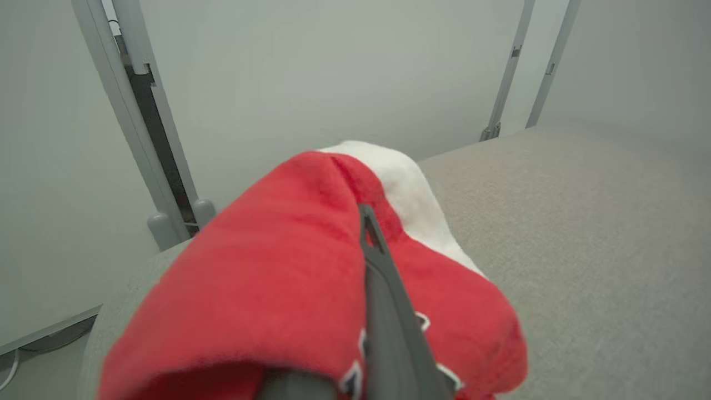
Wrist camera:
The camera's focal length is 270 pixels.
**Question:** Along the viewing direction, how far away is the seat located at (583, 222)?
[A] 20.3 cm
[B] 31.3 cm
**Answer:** [B] 31.3 cm

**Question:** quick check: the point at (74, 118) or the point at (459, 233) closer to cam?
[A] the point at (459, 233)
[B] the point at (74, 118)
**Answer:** [A] the point at (459, 233)

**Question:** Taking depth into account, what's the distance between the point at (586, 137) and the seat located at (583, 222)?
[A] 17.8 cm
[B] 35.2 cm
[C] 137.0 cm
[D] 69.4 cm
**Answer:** [B] 35.2 cm

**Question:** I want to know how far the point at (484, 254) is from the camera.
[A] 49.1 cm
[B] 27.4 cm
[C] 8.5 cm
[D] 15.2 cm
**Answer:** [B] 27.4 cm

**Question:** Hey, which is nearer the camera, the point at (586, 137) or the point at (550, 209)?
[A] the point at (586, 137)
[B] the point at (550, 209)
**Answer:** [B] the point at (550, 209)

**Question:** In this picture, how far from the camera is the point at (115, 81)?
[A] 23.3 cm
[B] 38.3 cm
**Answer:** [B] 38.3 cm

